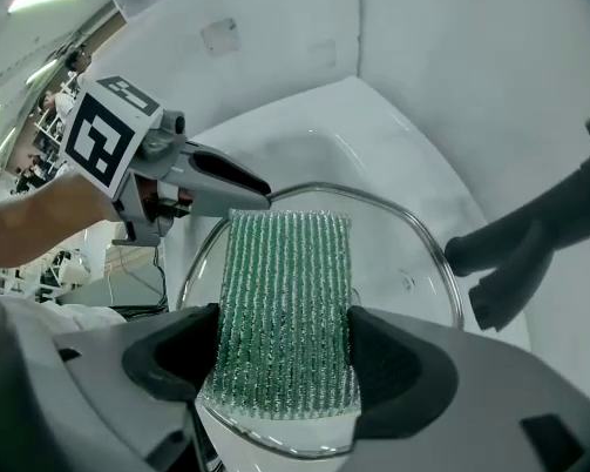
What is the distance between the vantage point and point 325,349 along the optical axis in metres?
0.077

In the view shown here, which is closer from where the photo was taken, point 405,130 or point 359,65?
point 405,130

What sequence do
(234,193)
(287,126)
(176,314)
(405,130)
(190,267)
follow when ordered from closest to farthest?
1. (176,314)
2. (234,193)
3. (190,267)
4. (405,130)
5. (287,126)

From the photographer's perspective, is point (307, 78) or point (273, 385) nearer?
point (273, 385)

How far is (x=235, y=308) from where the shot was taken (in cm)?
8.1

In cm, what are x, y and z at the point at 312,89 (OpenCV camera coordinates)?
(3.8, -27.7, 27.4)

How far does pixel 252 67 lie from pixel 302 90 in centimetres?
11.2

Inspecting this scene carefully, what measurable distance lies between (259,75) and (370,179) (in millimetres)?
275

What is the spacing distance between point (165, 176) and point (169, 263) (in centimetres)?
14.5

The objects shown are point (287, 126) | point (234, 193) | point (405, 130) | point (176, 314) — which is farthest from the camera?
point (287, 126)

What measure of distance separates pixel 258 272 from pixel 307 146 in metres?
0.227

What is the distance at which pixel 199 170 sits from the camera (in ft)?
0.443

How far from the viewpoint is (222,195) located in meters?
0.139

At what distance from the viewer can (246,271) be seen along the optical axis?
90 millimetres

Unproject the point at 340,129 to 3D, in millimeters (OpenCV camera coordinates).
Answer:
(72, -160, 239)

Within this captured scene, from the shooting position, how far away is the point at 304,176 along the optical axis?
0.880ft

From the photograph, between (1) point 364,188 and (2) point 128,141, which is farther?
(1) point 364,188

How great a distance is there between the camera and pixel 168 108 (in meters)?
0.238

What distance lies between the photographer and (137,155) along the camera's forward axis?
95 mm

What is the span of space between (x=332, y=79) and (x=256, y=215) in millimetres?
382

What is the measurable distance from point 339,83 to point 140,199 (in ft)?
1.217

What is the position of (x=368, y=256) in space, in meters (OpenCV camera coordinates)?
(0.093, 0.027, 0.217)

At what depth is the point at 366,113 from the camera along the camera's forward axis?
0.235m
